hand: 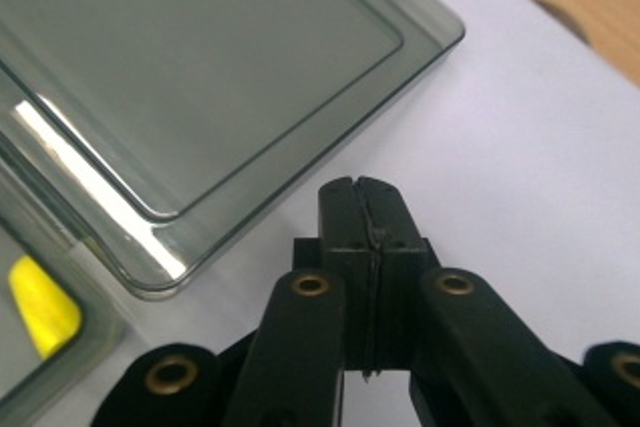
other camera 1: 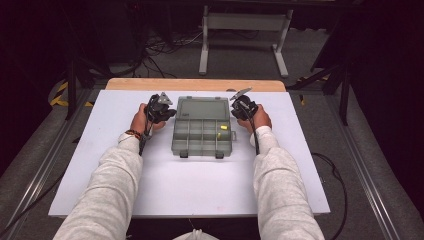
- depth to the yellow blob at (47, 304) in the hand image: 10 centimetres.
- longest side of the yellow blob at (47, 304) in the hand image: 2 centimetres.
